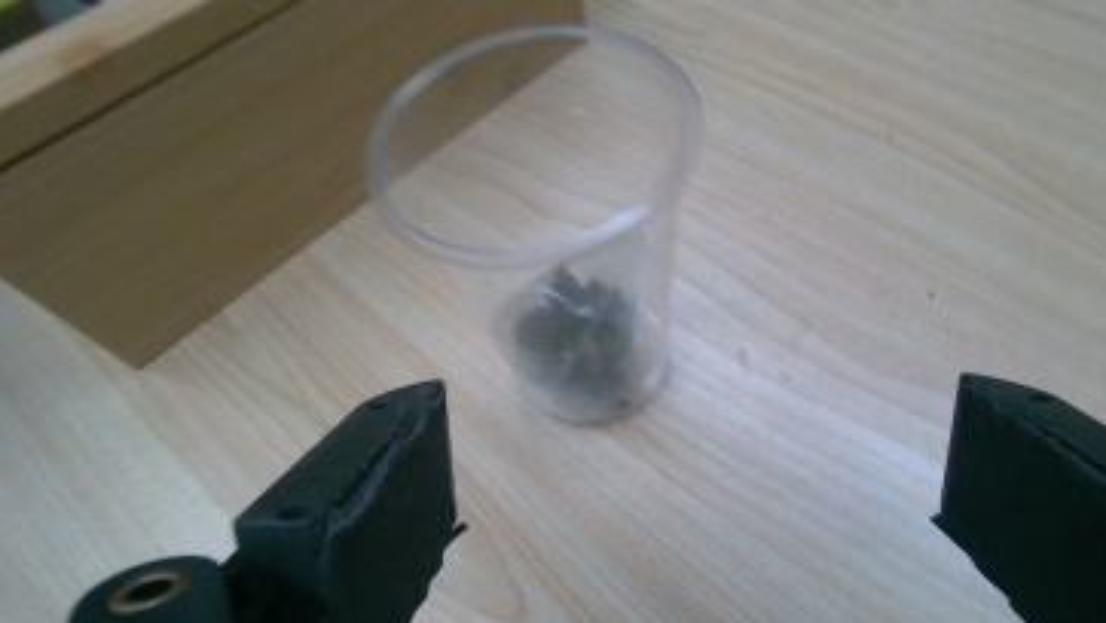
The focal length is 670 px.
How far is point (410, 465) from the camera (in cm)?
8.0
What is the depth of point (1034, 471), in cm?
7.8
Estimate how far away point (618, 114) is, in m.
0.178
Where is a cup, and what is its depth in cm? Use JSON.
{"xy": [533, 145], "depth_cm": 19.5}
